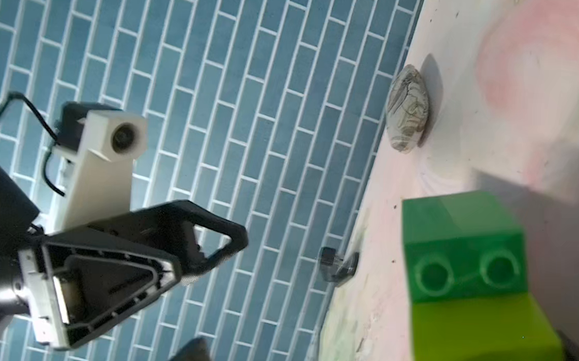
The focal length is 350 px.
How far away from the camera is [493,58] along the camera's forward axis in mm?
220

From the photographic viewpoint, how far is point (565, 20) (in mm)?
144

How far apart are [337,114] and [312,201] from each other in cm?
18.4

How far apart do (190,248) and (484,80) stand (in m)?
0.25

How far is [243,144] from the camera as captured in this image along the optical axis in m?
0.76

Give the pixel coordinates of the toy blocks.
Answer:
[473,311]

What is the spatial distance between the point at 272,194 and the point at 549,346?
0.72m

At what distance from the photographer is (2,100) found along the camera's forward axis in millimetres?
810

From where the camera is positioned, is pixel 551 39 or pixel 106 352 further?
pixel 106 352

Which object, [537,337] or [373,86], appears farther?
[373,86]

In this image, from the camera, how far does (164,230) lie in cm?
29.3

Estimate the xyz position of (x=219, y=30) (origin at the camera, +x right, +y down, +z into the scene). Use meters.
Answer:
(-0.132, -0.281, 0.717)

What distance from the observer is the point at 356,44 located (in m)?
0.68

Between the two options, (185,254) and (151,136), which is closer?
(185,254)

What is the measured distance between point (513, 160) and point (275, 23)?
62.2 cm

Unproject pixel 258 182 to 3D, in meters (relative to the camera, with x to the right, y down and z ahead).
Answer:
(-0.058, 0.001, 0.775)

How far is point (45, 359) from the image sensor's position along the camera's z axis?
919 millimetres

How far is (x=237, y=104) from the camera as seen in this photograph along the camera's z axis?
29.31 inches
